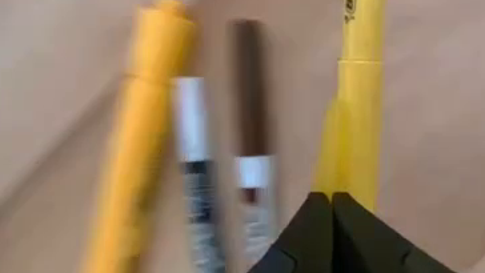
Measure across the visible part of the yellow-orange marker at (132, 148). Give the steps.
Actual size ≈ 2.0 cm
Endpoints: (109, 144), (165, 156)
Size in pixels = √((165 − 109)² + (156 − 144)²) = 57 px
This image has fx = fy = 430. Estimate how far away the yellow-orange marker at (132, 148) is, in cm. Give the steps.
Distance from the camera = focal length × actual size / size in pixels = 430 × 2.0 / 57 = 15.1 cm
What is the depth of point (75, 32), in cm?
16.0
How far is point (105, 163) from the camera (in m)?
0.16
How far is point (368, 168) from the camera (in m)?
0.11
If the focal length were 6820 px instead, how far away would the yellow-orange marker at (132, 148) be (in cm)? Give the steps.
Distance from the camera = focal length × actual size / size in pixels = 6820 × 2.0 / 57 = 239.3 cm
